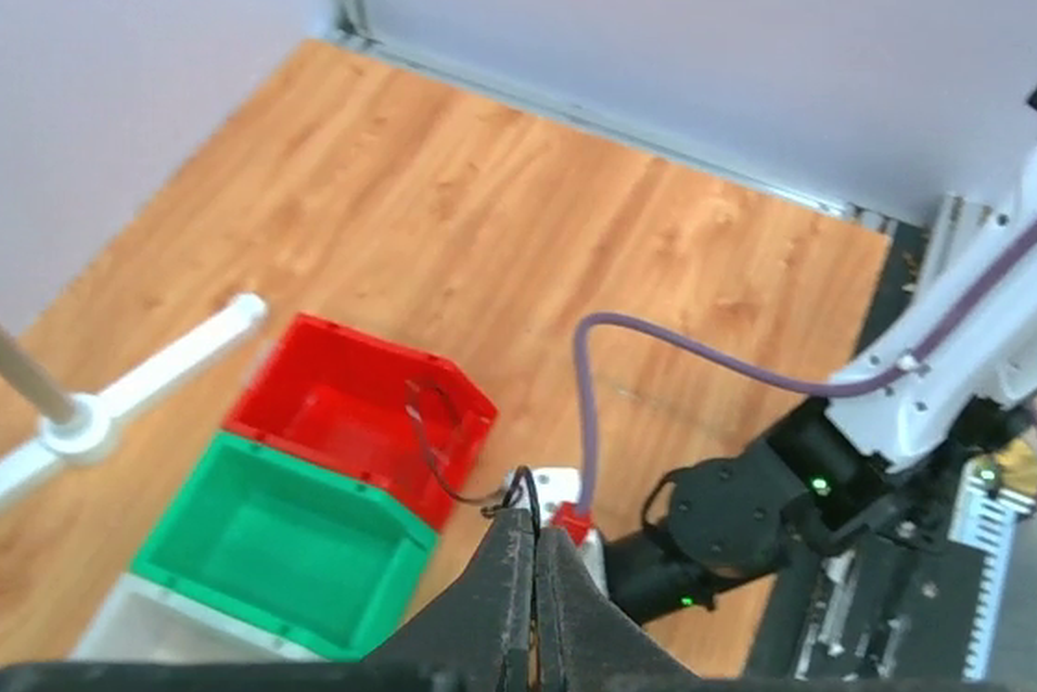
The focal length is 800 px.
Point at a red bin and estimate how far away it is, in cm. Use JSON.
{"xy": [340, 379], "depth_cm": 70.1}
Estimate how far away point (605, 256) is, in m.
0.79
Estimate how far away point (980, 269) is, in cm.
37.4
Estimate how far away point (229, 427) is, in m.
0.60
